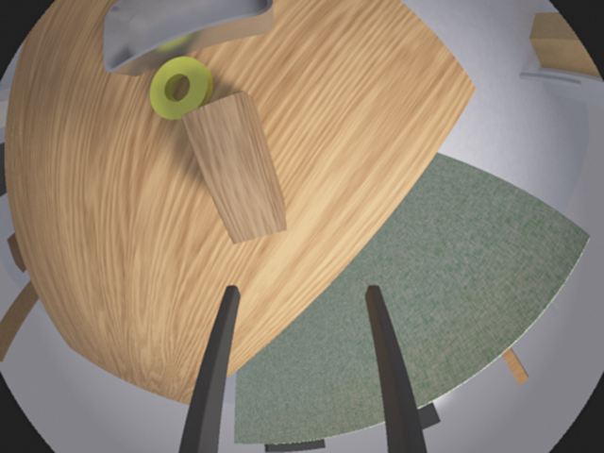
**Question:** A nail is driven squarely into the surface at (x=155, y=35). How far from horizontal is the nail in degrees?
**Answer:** approx. 90°

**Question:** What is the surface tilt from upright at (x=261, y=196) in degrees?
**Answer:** approx. 90°

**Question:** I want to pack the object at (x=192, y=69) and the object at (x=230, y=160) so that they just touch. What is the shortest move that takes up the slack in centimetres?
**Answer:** approx. 1.3 cm

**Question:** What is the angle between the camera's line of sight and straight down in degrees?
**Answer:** approx. 30°

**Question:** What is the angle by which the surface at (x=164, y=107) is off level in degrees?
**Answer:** approx. 0°

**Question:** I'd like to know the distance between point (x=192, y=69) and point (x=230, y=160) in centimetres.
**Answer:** approx. 12.4 cm

